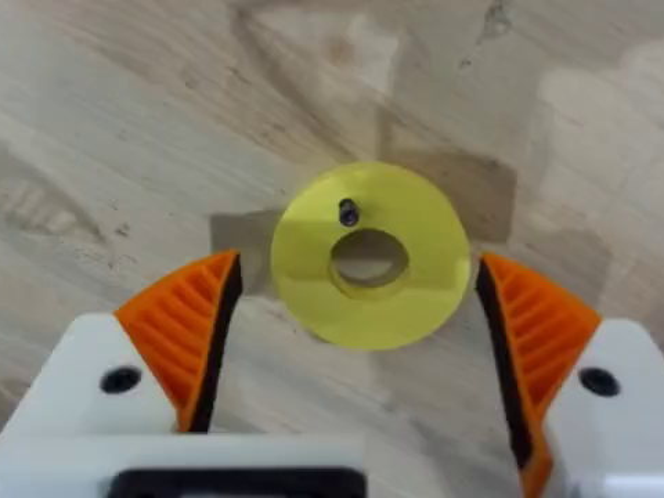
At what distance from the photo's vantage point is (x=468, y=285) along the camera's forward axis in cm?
24.3

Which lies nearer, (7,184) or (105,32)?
(105,32)

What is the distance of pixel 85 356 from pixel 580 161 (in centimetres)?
20.5

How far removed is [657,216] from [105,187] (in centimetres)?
25.3

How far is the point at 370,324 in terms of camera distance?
9.41 inches

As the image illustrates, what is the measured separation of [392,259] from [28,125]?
17.7cm

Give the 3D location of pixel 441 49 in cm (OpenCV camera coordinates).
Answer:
(4.5, -8.1, 20.2)

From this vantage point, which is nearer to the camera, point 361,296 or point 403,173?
point 403,173

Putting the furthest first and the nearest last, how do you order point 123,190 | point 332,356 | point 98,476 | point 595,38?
point 332,356 → point 123,190 → point 595,38 → point 98,476

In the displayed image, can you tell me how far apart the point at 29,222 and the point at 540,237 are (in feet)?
0.805

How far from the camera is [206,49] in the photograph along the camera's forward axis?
211 millimetres

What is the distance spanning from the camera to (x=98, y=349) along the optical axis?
0.539 feet

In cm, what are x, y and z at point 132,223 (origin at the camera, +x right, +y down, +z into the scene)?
(-9.6, -1.2, 24.7)

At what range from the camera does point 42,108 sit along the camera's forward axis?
22.8 cm

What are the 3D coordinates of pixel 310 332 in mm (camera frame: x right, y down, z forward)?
(-11, 43, 263)

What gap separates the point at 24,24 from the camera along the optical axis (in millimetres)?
215

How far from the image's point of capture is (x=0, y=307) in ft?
0.903

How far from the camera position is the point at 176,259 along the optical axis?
25.3 cm

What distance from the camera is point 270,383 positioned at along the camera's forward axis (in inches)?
10.97

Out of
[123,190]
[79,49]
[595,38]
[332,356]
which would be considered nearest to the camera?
[595,38]

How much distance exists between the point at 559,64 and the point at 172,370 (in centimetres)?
18.6

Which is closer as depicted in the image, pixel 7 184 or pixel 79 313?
pixel 7 184

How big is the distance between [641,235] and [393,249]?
112mm
